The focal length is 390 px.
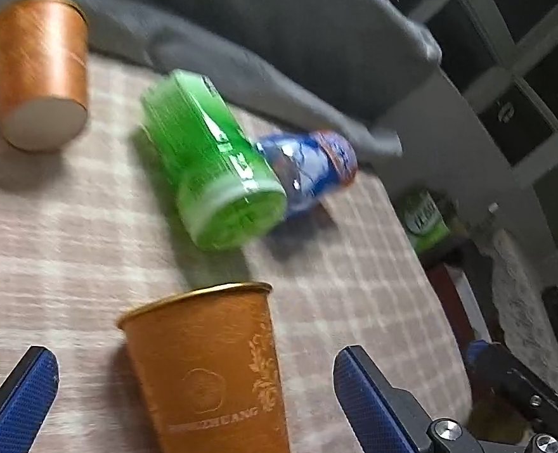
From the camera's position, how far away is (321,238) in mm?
370

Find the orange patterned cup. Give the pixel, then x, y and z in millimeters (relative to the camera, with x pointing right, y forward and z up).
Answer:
(214, 393), at (-22, 134, -62)

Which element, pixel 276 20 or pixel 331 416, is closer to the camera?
pixel 331 416

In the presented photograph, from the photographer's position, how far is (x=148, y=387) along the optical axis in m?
0.141

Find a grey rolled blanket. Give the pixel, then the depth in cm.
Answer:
(141, 7), 30.2 cm

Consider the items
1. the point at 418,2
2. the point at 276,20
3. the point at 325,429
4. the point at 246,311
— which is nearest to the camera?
the point at 246,311

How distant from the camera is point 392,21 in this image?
43.9cm

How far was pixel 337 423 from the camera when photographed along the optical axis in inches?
9.76

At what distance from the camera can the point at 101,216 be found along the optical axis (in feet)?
0.695

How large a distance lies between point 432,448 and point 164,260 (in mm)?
189

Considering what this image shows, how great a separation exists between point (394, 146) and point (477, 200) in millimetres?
578

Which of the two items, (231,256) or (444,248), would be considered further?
(444,248)

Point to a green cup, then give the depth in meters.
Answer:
(217, 159), 0.225 meters

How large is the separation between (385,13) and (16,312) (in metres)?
0.488

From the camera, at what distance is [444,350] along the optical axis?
17.01 inches

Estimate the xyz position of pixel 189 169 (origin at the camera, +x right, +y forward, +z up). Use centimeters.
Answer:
(-5.3, 22.9, 3.5)

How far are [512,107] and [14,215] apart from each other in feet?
7.765

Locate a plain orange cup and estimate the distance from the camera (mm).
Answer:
(40, 70), 168 mm

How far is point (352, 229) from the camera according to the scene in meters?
0.427

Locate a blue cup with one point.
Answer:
(306, 162)

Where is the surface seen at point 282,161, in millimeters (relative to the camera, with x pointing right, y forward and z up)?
(3, 282, 47)

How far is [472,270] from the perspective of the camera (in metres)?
1.050
